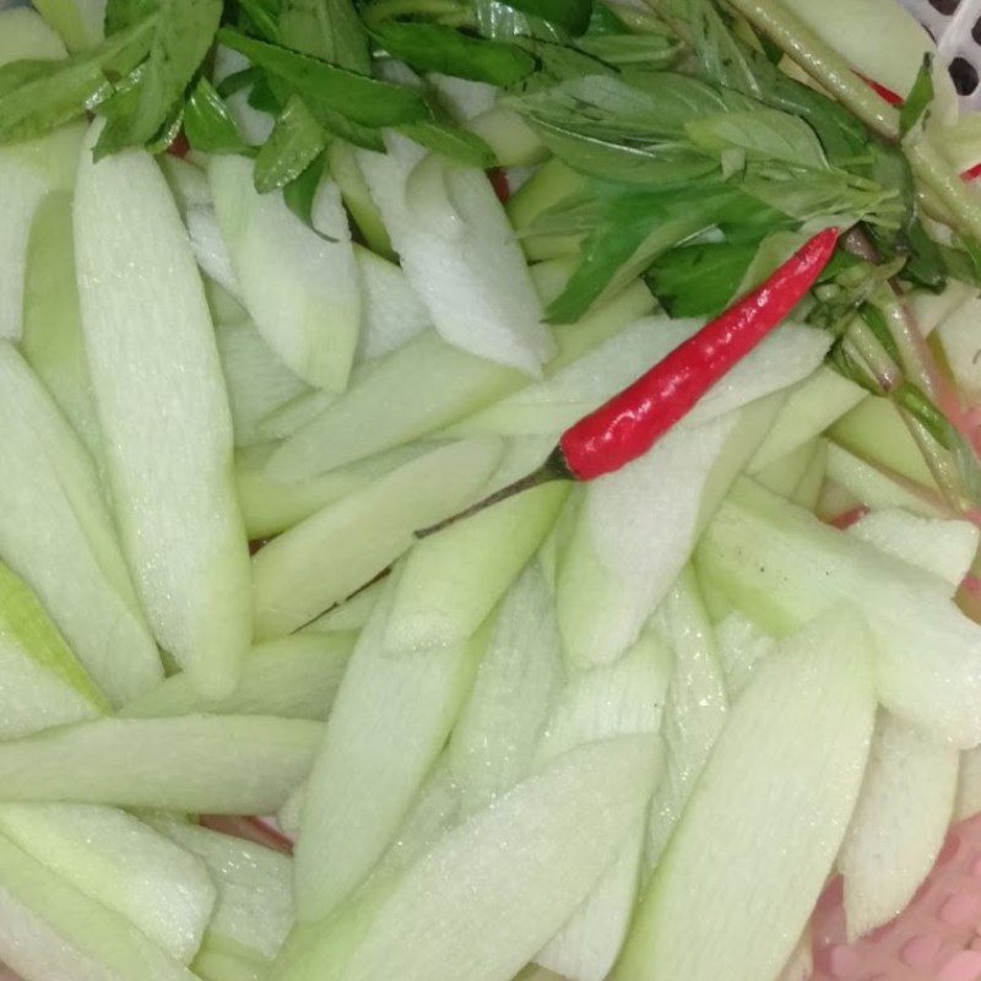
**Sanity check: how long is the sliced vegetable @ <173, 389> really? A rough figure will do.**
Around 4 inches.

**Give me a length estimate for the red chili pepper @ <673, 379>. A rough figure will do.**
Around 3 inches.

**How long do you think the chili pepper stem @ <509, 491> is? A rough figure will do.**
Around 1 inch.

